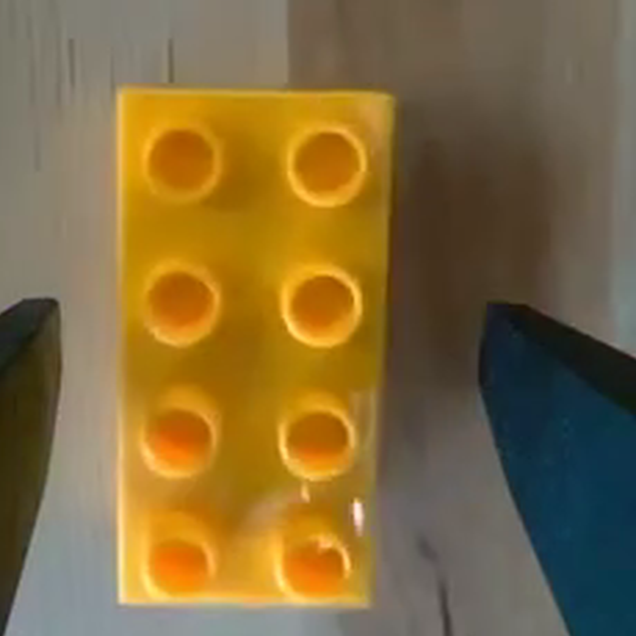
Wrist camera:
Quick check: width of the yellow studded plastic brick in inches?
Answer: 1.2 inches.
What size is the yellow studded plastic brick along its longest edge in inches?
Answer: 2.4 inches.
